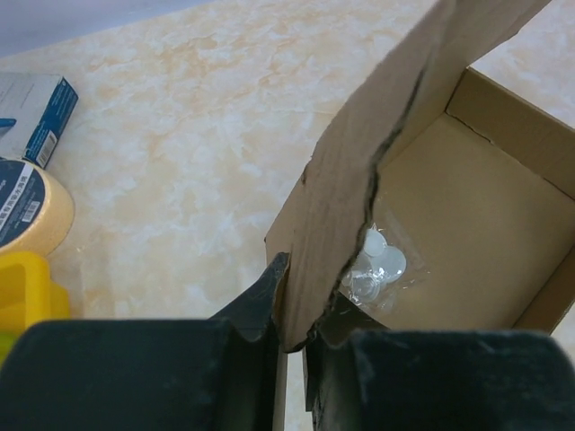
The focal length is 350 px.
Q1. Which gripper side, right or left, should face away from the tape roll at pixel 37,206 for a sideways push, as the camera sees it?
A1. right

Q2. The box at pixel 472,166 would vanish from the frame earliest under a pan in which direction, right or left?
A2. left

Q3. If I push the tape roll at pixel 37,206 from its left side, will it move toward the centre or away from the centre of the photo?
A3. toward the centre

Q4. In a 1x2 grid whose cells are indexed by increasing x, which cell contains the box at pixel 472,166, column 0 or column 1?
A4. column 1

